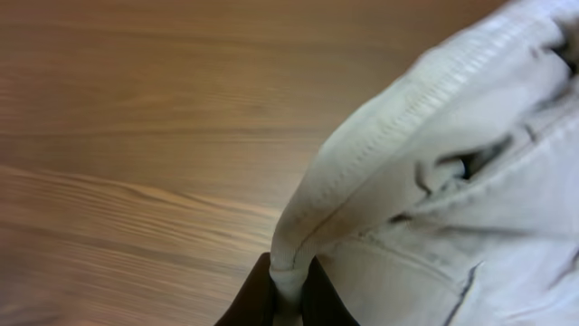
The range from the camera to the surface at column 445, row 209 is twenty-seven centimetres.
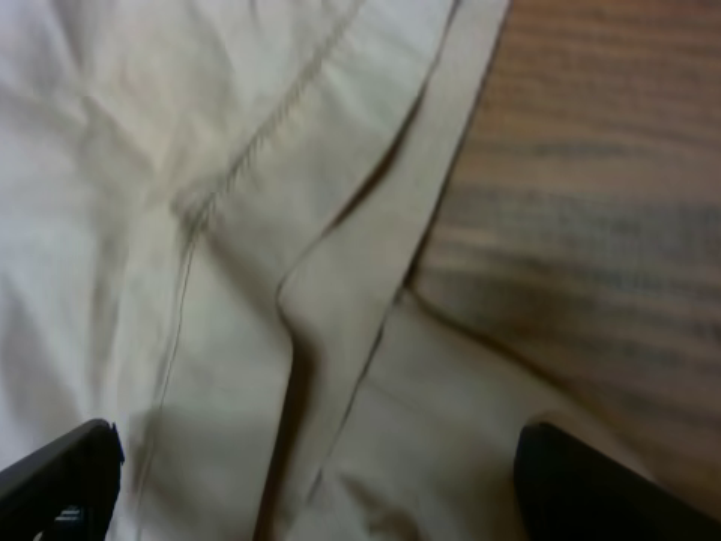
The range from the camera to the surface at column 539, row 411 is twelve centimetres.
